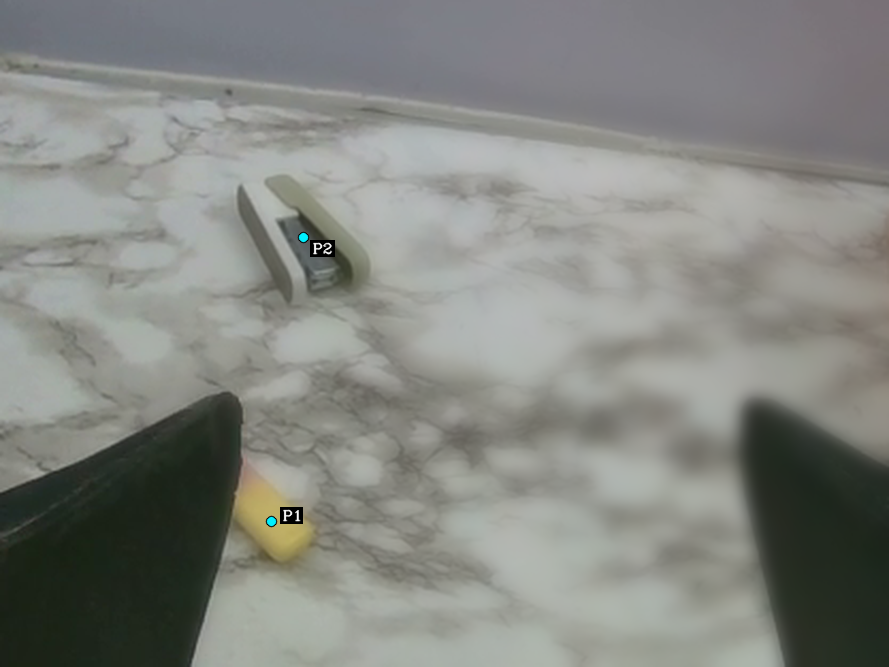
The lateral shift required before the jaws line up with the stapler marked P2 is 13.9 centimetres left.
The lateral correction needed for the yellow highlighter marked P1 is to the left.
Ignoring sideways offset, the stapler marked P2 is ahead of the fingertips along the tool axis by 30.7 centimetres.
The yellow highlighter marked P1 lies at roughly 41.2 centimetres from the camera.
